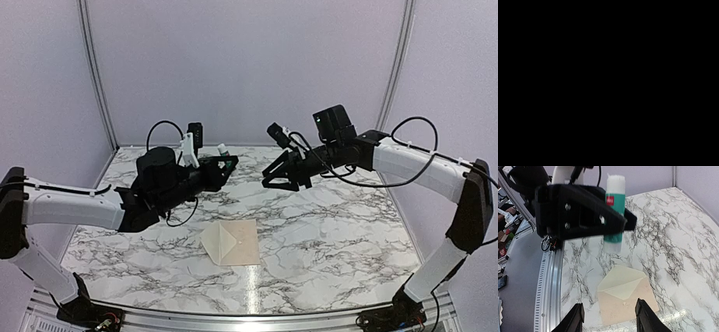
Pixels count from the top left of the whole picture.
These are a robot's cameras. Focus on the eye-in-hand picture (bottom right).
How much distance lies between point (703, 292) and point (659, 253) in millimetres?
199

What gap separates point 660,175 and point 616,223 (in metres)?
0.756

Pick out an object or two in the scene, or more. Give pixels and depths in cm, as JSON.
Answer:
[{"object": "envelope", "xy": [627, 298], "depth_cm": 31.7}, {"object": "glue stick", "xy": [617, 201], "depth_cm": 10.1}]

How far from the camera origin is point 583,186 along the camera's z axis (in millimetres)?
135

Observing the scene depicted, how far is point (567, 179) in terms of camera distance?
0.133 meters

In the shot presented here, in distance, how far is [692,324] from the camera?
8.35 inches

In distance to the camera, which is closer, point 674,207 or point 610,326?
point 610,326

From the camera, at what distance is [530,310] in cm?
36.6

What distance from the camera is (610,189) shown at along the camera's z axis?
9.8cm

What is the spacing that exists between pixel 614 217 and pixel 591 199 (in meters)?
0.028

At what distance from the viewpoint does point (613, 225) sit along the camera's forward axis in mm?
100

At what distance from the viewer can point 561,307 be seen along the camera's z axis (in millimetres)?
350

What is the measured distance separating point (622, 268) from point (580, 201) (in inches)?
12.12

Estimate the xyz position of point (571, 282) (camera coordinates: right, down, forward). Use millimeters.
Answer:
(-121, 120, 402)

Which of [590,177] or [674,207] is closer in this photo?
[674,207]

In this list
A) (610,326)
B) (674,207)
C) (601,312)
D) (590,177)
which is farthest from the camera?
(590,177)

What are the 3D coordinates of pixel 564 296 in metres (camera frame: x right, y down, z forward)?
(-0.143, 0.167, 0.374)

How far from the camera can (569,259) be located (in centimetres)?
47.1
